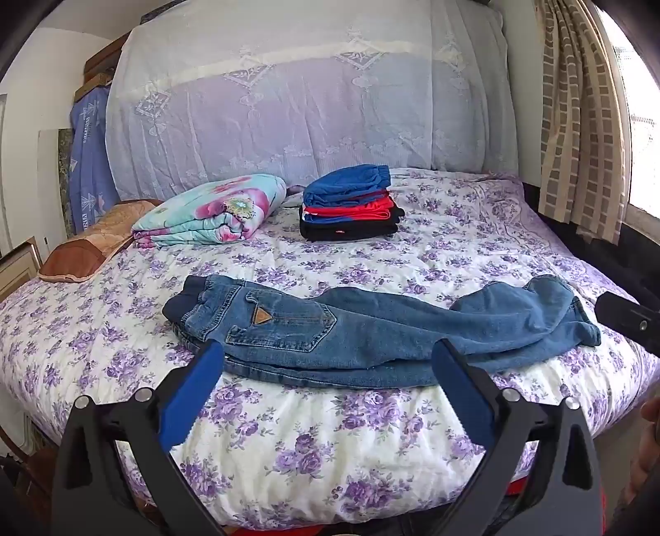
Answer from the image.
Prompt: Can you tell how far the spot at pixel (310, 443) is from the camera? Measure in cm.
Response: 19.1 centimeters

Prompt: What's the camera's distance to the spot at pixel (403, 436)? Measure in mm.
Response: 187 millimeters

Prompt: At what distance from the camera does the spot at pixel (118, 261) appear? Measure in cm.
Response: 54.4 centimeters

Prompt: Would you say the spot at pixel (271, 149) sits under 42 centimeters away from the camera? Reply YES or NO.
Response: NO

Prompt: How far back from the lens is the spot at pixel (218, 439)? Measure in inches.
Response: 7.5 inches

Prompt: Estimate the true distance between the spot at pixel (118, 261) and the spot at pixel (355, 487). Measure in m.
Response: 0.761 meters

